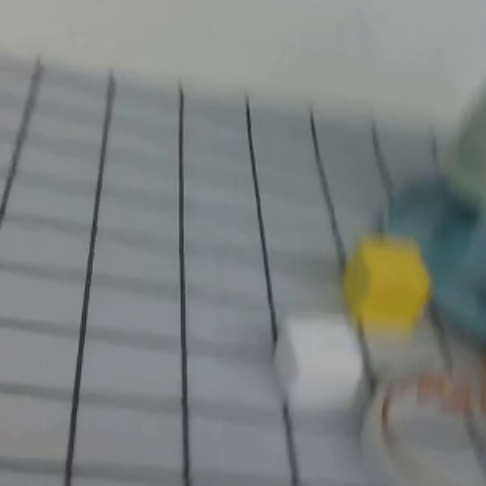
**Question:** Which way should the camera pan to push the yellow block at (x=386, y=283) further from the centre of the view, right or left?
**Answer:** Left

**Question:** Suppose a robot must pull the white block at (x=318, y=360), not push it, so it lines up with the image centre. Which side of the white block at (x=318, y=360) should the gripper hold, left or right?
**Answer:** Left

